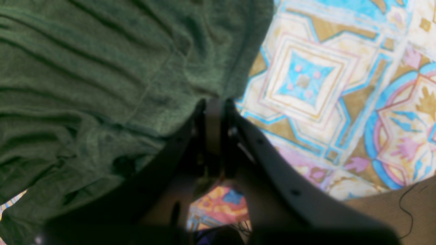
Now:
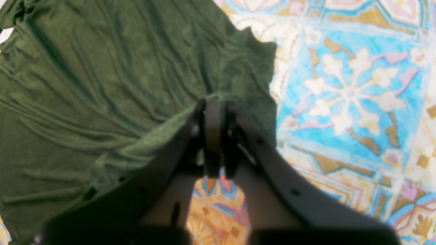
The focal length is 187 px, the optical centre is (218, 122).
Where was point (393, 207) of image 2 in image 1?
[391, 77]
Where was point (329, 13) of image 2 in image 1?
out of view
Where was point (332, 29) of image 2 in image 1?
out of view
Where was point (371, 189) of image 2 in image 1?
[370, 58]
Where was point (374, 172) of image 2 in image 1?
[377, 36]
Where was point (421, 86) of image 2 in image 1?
out of view
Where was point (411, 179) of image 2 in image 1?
[416, 42]
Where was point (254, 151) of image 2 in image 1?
on the gripper
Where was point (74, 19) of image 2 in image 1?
out of view
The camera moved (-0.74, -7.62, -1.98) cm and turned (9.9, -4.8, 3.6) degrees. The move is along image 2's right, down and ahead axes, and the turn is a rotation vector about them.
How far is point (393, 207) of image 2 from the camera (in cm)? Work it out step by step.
Same point in image 1: (391, 77)
Lens distortion: small
With the camera's turn undone = (391, 77) rotated by (-9.9, 4.8, -3.6) degrees = (414, 96)
Parallax in y = 96 - 207 = -111 px
Pixels from centre = 96 - 122 = -26 px
Depth = (focal length * move down - pixels from centre * move ahead) / parallax = (187 * (-7.62) - (-26) * (-1.98)) / (-111) = (-1424.94 - 51.48) / (-111) = -1476.42 / (-111) = 13.3 cm
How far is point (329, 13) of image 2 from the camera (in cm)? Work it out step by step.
Same point in image 1: out of view, so can't triangulate
Depth by eye ≈ 14.4 cm
